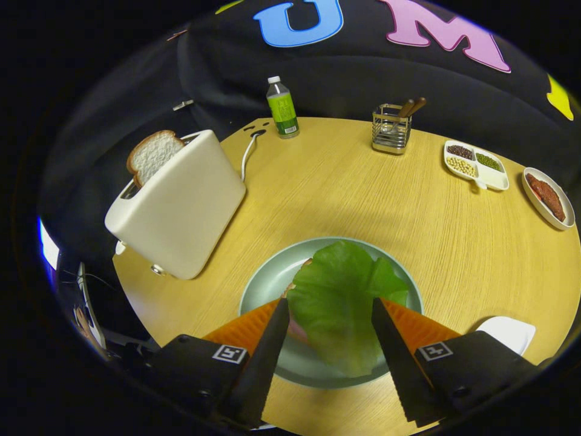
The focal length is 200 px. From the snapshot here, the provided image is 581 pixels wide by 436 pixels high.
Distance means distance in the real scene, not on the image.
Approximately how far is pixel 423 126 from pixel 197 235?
2.025ft

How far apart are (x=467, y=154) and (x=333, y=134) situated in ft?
1.117

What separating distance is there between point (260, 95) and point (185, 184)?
2.057 feet

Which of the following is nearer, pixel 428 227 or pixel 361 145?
pixel 428 227

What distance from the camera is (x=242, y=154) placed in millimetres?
508

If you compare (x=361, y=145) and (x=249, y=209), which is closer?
(x=249, y=209)

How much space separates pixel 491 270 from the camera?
156 millimetres

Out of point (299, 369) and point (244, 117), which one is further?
point (244, 117)

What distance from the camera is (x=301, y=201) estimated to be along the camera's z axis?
1.099ft

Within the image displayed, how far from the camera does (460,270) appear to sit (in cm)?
17.8

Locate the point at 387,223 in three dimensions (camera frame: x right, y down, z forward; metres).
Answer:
(0.138, 0.009, 0.261)

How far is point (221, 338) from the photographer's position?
88mm

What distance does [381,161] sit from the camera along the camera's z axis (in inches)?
13.87

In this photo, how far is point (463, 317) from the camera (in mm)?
139

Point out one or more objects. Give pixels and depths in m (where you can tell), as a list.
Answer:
- toaster [182, 206]: 0.242 m
- bottle [282, 108]: 0.429 m
- green plate [260, 285]: 0.227 m
- leafy greens [336, 297]
- metal holder [391, 128]: 0.317 m

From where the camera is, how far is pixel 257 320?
0.114 m

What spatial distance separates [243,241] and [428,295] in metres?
0.279

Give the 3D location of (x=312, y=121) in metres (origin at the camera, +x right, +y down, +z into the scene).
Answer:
(0.054, -0.353, 0.562)
